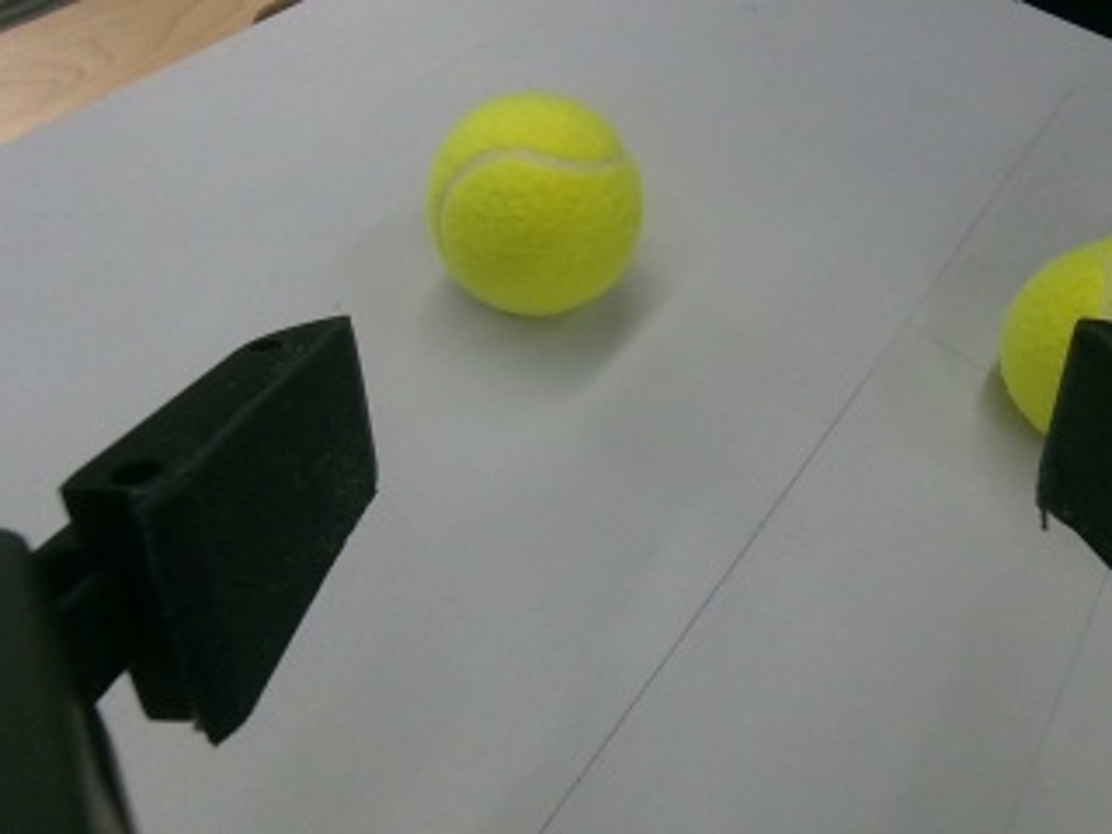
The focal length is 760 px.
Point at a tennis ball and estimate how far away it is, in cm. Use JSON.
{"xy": [533, 178], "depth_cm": 20.5}
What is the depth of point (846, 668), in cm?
20.4
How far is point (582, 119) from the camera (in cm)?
21.6
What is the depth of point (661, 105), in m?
0.325
